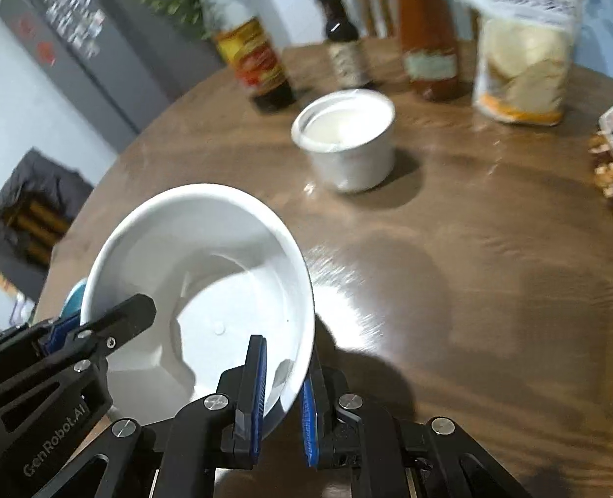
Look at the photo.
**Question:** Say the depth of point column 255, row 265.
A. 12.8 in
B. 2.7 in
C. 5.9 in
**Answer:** C

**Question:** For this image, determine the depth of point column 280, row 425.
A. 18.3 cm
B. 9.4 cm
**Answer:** A

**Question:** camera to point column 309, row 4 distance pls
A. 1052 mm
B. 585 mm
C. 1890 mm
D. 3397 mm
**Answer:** A

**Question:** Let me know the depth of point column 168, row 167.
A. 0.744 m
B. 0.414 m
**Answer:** B

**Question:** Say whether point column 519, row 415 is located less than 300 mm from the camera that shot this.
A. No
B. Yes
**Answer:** B

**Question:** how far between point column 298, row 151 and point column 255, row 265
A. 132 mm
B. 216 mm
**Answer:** B

